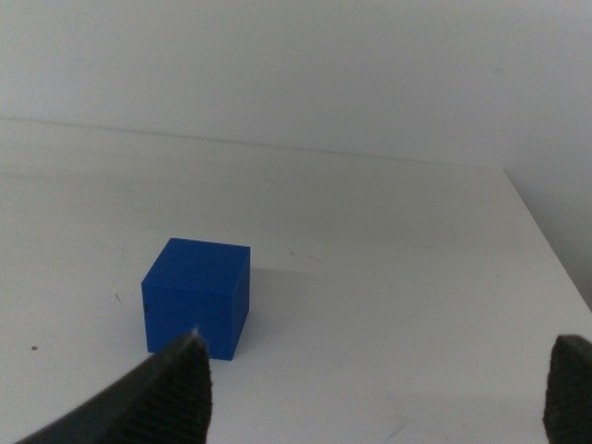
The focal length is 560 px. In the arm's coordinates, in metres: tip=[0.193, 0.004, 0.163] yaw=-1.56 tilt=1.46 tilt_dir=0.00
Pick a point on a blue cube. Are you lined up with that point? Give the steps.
Blue cube: at (196, 297)
Spot straight below the gripper: below the image
Gap right in the image ≈ -0.083 m
Gap up in the image ≈ 0.170 m
Image right, in the arm's axes = (cos(yaw), sin(yaw)) = (cos(-1.56), sin(-1.56)) = (0.011, -1.000)
Image up, in the arm's axes = (-sin(yaw), cos(yaw)) = (1.000, 0.011)
Move = gap right × image right + gap up × image up = -0.083 × (0.011, -1.000) + 0.170 × (1.000, 0.011) = (0.169, 0.085) m
Target = tip + move = (0.193, 0.004) + (0.169, 0.085) = (0.362, 0.089) m
Length of the move = √(0.169² + 0.085²) = 0.189 m
Lined up (within 0.02 m)? 0.189 ≥ 0.02, so no
